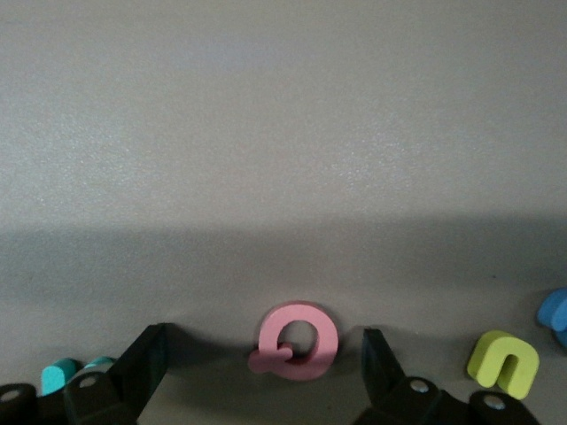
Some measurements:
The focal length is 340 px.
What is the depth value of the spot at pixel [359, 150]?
5.8in

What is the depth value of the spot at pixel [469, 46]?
5.8in

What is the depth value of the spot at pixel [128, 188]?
5.7in

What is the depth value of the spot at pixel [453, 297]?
5.9in

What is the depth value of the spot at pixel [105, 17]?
5.6in

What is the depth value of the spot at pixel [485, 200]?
5.8in

